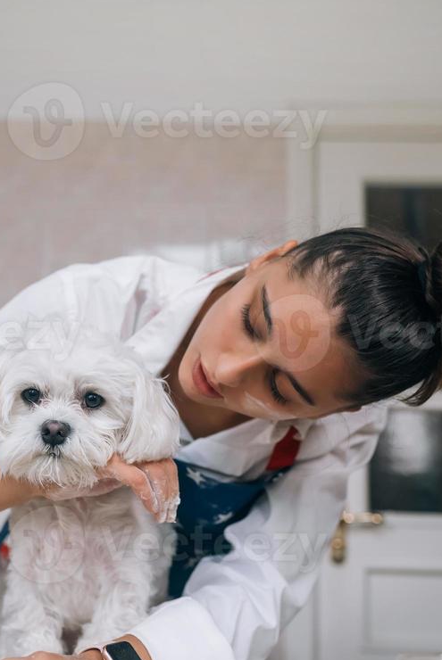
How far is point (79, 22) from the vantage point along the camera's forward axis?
9.18 feet

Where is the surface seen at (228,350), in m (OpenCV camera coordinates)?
(0.01, 0.03, 1.05)

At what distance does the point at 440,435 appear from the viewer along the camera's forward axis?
2658mm

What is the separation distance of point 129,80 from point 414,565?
1.90m

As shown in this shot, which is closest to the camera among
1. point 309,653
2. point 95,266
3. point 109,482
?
point 109,482

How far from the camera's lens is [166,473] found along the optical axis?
3.21ft

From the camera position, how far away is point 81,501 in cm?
110

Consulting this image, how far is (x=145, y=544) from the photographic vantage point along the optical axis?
1112 mm

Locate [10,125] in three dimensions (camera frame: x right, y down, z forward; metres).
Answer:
(-0.74, -0.72, 2.82)

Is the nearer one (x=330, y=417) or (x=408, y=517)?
(x=330, y=417)

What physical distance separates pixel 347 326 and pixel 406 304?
8 centimetres

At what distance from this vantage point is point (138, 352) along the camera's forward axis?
3.80 ft

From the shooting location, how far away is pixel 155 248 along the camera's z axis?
270 cm

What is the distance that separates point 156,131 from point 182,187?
0.76 feet

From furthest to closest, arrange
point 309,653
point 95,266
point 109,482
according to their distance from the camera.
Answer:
point 309,653 > point 95,266 > point 109,482

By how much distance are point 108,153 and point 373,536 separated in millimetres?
1578

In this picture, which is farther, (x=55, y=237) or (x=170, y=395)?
(x=55, y=237)

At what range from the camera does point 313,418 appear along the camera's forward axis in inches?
46.7

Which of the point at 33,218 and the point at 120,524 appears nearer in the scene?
the point at 120,524

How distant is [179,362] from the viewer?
1.24 meters

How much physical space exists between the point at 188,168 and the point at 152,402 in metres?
1.86

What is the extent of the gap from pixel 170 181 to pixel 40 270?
0.54 metres

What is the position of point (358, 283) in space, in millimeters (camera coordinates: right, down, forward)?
(173, -59, 1005)
